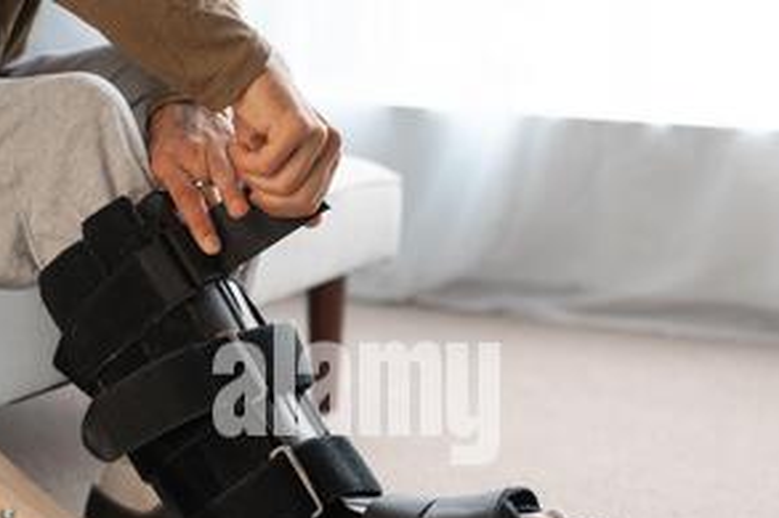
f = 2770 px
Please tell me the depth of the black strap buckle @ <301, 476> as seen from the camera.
2.08m.
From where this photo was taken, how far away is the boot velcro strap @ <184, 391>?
2.08m.
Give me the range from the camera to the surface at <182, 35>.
2.12m.
